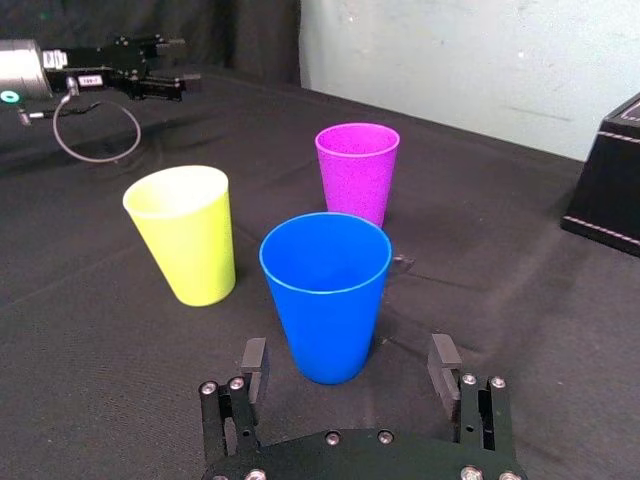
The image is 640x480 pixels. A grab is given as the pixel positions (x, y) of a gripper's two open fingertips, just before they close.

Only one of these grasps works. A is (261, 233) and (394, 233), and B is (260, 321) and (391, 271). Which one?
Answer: B

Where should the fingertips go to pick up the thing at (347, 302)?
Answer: [[246, 295], [407, 288]]

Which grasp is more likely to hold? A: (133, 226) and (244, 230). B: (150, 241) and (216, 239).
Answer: A

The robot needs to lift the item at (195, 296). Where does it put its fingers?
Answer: [[121, 246], [250, 213]]

